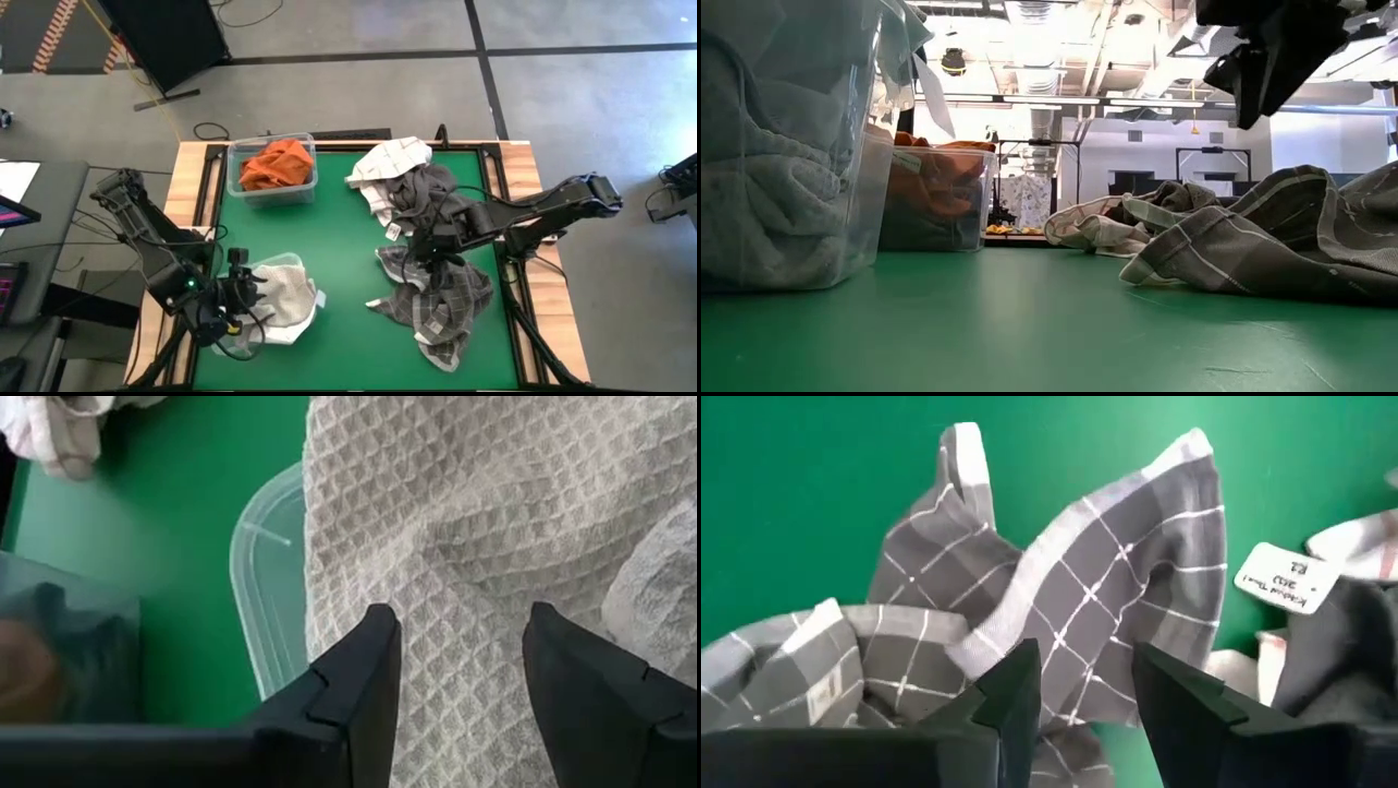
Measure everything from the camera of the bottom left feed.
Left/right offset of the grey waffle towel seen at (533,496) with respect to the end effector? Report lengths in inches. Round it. 1 inch to the right or so.
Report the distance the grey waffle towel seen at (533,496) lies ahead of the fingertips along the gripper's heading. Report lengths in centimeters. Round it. The grey waffle towel seen at (533,496): 6 centimeters.
